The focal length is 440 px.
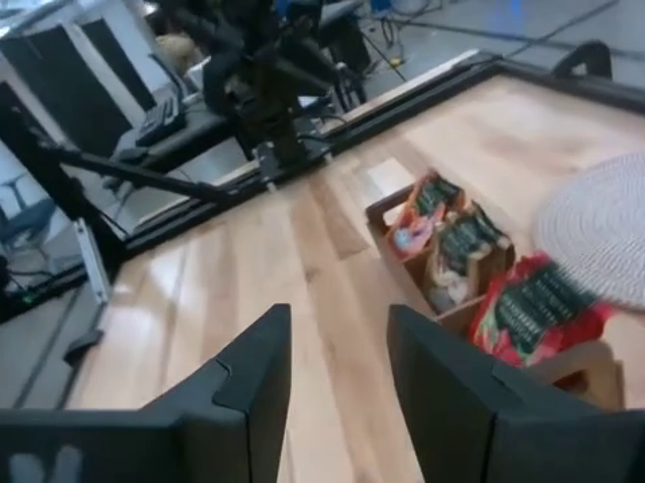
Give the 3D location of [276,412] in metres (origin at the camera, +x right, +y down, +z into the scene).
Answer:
(-0.009, 0.032, 0.080)

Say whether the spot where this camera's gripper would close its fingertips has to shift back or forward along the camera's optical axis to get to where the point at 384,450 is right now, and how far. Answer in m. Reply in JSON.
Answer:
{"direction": "forward", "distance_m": 0.191}

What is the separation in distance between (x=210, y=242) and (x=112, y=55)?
4.715 meters

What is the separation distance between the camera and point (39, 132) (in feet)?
2.114

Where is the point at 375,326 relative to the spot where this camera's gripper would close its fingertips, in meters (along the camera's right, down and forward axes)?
(0.043, 0.058, 0.287)

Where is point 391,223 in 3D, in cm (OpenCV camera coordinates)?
(7.1, -1.9, 45.5)

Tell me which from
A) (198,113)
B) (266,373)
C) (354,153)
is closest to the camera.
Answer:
(266,373)

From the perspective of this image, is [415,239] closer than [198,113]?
Yes

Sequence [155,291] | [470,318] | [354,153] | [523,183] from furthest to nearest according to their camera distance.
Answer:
[354,153]
[155,291]
[523,183]
[470,318]

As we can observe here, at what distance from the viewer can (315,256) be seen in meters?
0.526

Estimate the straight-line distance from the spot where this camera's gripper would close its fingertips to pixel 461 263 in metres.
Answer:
0.237

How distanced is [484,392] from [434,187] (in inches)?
14.04

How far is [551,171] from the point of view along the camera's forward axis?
46.9cm

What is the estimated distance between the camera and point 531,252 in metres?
0.390

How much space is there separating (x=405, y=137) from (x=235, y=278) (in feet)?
1.119

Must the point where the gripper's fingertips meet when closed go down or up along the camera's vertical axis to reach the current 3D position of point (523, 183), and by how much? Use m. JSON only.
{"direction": "up", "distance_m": 0.081}

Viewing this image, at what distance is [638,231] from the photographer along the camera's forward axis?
351 mm

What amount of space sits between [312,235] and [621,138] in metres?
0.352

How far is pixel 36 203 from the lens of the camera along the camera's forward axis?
10.920 feet

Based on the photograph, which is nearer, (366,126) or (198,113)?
(366,126)

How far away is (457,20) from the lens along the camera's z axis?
13.948 ft

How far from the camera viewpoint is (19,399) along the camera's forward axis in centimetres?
222.3

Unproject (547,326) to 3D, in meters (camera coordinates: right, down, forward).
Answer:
(0.126, 0.048, 0.251)

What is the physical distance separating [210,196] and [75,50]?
4678mm

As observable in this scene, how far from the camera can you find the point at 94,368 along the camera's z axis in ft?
1.743

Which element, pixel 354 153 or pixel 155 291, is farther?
pixel 354 153

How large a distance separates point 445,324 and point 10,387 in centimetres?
289.2
